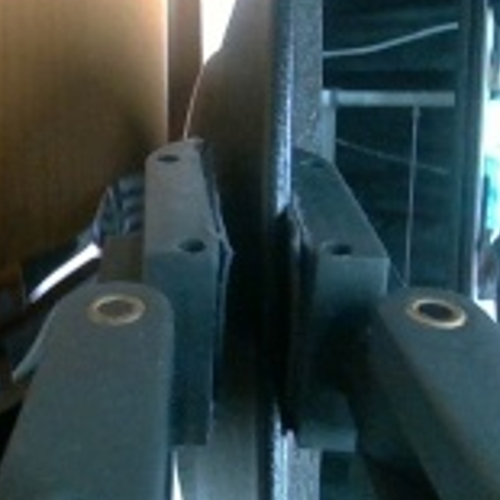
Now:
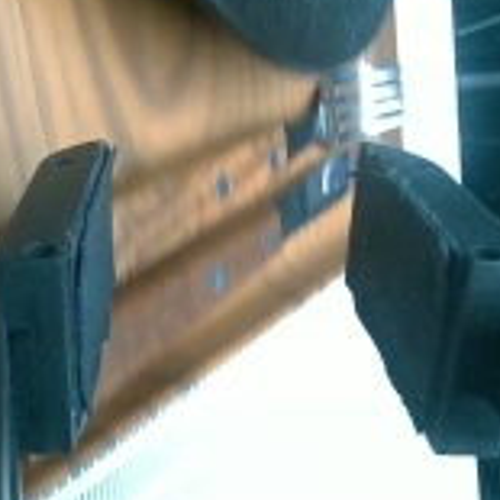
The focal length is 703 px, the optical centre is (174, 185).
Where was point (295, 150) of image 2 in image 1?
[43, 275]
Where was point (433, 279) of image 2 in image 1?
on the gripper
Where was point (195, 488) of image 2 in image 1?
out of view
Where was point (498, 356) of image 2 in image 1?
on the gripper
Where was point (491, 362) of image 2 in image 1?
on the gripper
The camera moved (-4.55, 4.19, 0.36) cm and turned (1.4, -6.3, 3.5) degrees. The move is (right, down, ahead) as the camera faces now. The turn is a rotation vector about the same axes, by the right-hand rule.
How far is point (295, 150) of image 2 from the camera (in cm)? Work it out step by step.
In image 1: (43, 275)
Lens distortion: small
Without the rotation = (43, 275) rotated by (-1.4, 6.3, -3.5) degrees = (127, 297)
Shift in x = 127 − 295 = -168 px
Pixels from centre = 127 − 174 = -47 px
Depth = (focal length × move right − pixels from centre × move ahead) ÷ shift = (703 × (-4.55) − (-47) × 0.36) ÷ (-168) = (-3198.65 − (-16.92)) ÷ (-168) = -3181.73 ÷ (-168) = 18.9 cm
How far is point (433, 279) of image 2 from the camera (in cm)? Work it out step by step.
In image 1: it moves with the camera, so can't triangulate
Depth by eye ≈ 7.8 cm
